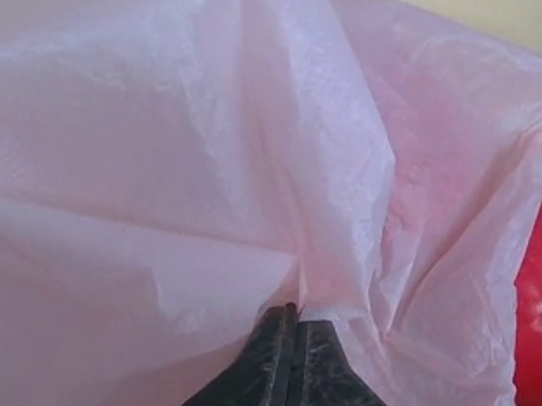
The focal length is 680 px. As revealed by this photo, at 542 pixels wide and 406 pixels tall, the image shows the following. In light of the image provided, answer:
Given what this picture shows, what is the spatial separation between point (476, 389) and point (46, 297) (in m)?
0.11

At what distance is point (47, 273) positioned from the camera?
16.4cm

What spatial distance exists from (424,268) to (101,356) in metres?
0.09

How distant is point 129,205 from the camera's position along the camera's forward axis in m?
0.17

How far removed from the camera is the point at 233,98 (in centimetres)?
16.8

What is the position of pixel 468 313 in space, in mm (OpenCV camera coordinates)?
(55, 31, 185)

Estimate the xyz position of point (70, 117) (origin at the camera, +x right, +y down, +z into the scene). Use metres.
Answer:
(-0.046, -0.020, 0.164)

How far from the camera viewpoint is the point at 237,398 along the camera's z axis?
0.09 metres

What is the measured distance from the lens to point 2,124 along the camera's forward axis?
0.16 metres

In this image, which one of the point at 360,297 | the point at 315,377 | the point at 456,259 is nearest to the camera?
the point at 315,377

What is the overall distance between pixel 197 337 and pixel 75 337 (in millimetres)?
32

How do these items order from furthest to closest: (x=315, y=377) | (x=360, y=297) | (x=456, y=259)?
(x=456, y=259), (x=360, y=297), (x=315, y=377)

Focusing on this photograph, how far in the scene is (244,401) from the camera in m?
0.09

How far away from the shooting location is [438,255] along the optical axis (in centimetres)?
19.8

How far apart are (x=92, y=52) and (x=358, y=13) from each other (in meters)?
0.09

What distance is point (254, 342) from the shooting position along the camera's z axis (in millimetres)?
120

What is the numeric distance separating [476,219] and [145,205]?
0.10 meters

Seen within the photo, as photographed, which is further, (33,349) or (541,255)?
(541,255)

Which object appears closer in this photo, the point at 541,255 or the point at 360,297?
the point at 360,297

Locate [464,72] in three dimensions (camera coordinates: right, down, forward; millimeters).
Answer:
(61, -41, 213)

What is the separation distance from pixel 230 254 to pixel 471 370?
0.07m

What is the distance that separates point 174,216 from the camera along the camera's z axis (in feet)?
0.55

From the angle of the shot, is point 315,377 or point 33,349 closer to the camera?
point 315,377
